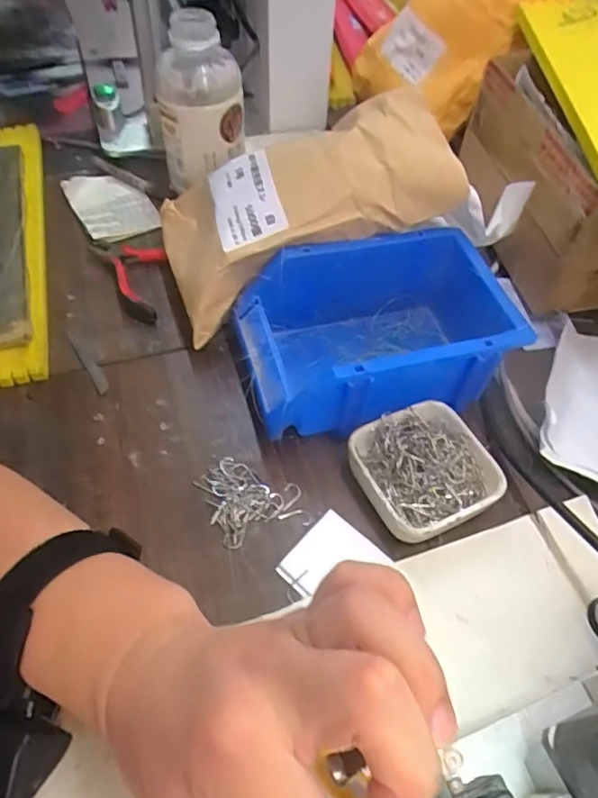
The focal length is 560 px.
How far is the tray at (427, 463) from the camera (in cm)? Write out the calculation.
Edges: (390, 414), (460, 525)
True size ≈ 8.7 cm
Size in pixels = sqrt((460 - 390)^2 + (525 - 414)^2) = 131 px
Depth = focal length * true size / size in pixels = 560 * 8.7 / 131 = 37.2 cm
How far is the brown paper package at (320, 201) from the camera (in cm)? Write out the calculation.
Edges: (175, 277), (443, 132)
True size ≈ 23.3 cm
Size in pixels = sqrt((443 - 175)^2 + (277 - 132)^2) = 305 px
Depth = focal length * true size / size in pixels = 560 * 23.3 / 305 = 42.8 cm
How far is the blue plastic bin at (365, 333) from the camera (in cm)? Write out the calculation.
Edges: (251, 387), (530, 325)
True size ≈ 21.0 cm
Size in pixels = sqrt((530 - 251)^2 + (387 - 325)^2) = 286 px
Depth = focal length * true size / size in pixels = 560 * 21.0 / 286 = 41.1 cm
